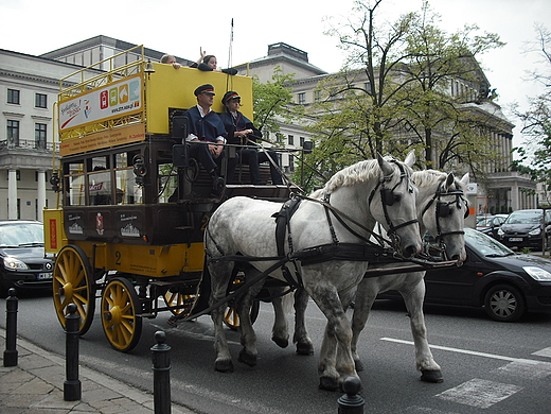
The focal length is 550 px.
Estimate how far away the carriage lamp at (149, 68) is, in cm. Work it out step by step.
Edge pixels: (149, 59), (149, 79)
Real size ~ 26.3 cm
Size in pixels = 79 - 59 = 20 px
Distance from the camera = focal length * real size / size in pixels = 550 * 26.3 / 20 = 723.2 cm
